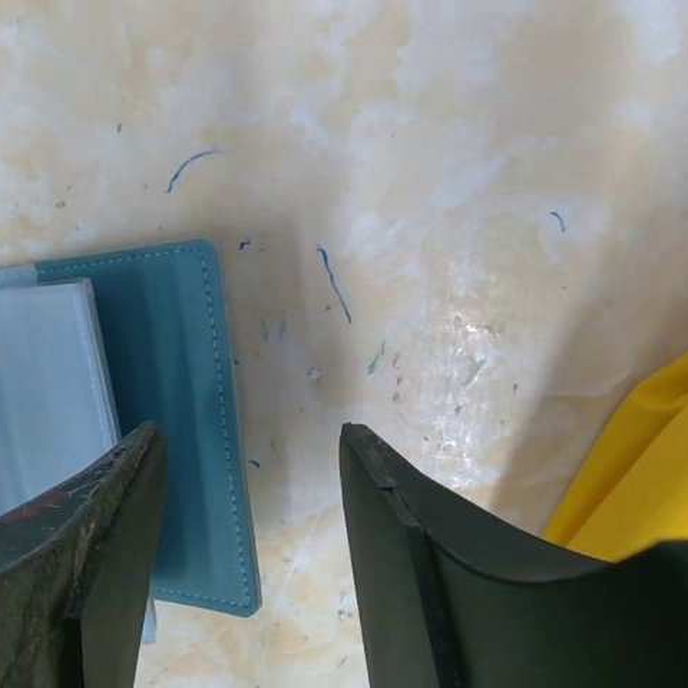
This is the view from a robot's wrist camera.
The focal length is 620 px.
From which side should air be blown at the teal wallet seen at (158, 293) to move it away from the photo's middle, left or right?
Right.

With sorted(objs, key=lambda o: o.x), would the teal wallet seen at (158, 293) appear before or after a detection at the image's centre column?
Before.

